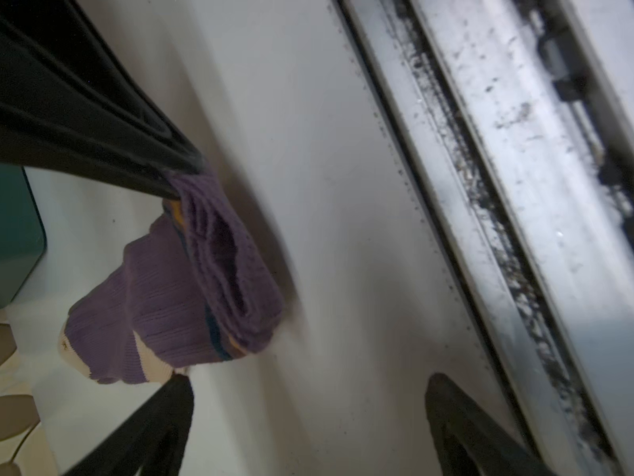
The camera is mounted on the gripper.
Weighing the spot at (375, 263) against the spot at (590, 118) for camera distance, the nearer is the spot at (590, 118).
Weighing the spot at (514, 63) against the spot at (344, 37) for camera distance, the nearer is the spot at (514, 63).
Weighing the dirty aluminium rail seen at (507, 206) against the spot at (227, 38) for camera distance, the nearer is the dirty aluminium rail seen at (507, 206).
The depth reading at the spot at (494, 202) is 8.9 cm.
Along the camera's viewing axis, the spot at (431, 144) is 9.4 cm out.
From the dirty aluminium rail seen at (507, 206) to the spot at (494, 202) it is 0.4 cm.
